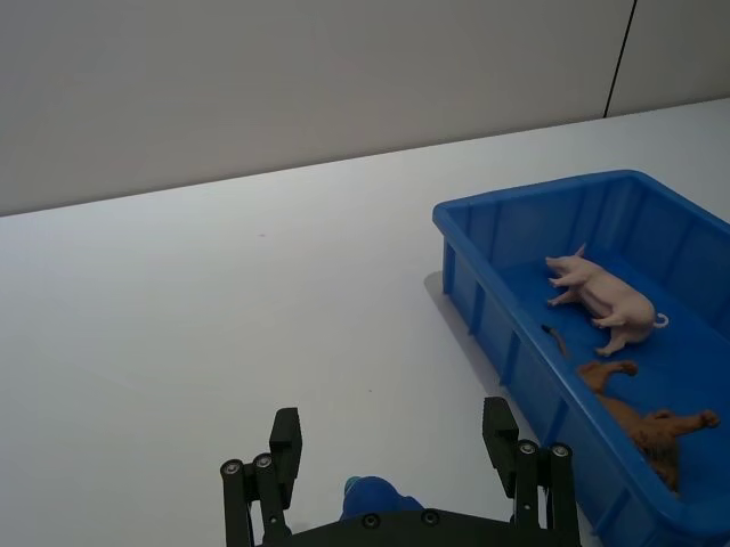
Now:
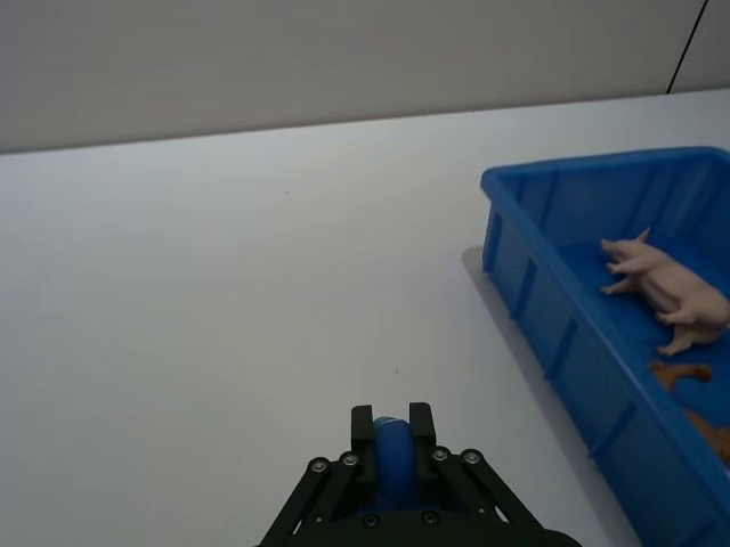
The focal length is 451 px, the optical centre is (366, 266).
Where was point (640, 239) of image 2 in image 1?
[578, 255]
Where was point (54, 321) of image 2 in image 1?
[52, 371]
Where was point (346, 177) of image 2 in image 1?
[315, 215]
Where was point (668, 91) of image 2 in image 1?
[605, 115]
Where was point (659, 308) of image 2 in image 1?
[596, 314]
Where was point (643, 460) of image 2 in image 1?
[578, 447]
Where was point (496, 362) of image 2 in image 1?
[459, 375]
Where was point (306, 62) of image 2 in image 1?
[272, 110]
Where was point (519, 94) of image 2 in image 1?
[471, 125]
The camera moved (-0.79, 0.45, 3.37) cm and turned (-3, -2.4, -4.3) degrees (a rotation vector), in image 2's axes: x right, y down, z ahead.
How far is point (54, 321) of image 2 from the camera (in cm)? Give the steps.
In image 1: (52, 371)
Lens distortion: small
With the camera's turn undone = (52, 371) rotated by (3, 2.4, 4.3) degrees = (76, 322)
Shift in x = 76 − 54 = 22 px
Pixels from centre = 76 − 366 = -290 px
Depth = (focal length × move right − pixels from centre × move ahead) / shift = (451 × (-0.79) − (-290) × 3.37) / 22 = (-356.29 − (-977.3)) / 22 = 621.01 / 22 = 28.2 cm
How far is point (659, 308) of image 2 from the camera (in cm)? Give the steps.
In image 1: (596, 314)
Lens distortion: small
With the camera's turn undone = (596, 314) rotated by (3, 2.4, 4.3) degrees = (616, 309)
Shift in x = 616 − 659 = -43 px
Pixels from centre = 616 − 366 = 250 px
Depth = (focal length × move right − pixels from centre × move ahead) / shift = (451 × (-0.79) − 250 × 3.37) / (-43) = (-356.29 − 842.5) / (-43) = -1198.79 / (-43) = 27.9 cm
